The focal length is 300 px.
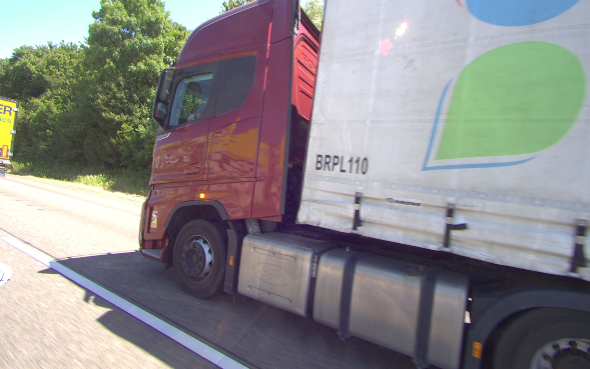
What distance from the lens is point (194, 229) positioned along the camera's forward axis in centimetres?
384

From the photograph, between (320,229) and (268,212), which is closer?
(320,229)

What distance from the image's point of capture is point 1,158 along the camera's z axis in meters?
13.5

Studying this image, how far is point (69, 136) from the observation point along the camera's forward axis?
27.4 meters

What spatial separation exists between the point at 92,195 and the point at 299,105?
1668cm

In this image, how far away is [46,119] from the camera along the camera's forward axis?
32.0 meters

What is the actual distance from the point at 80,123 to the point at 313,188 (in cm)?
3228

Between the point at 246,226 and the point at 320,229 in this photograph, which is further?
the point at 246,226

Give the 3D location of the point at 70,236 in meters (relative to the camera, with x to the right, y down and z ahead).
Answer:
(-4.69, 0.88, 6.30)

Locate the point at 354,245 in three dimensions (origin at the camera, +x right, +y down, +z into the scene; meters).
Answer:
(0.68, 0.59, 3.55)

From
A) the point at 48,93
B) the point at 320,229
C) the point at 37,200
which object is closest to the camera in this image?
the point at 320,229

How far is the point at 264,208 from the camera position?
10.9ft

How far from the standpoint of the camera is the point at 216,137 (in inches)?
149

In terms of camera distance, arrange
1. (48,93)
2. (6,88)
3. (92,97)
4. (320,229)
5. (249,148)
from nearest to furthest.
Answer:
1. (320,229)
2. (249,148)
3. (92,97)
4. (48,93)
5. (6,88)

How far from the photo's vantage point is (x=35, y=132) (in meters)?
34.3

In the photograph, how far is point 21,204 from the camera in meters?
9.66

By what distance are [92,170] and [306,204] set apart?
28948mm

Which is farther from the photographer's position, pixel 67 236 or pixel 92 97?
pixel 92 97

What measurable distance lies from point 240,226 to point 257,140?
1155mm

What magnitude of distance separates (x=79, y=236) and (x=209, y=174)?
446cm

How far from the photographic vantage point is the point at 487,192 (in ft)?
6.99

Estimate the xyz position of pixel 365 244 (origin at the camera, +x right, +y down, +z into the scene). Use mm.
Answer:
(746, 539, 3276)

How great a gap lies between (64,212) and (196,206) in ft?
25.6
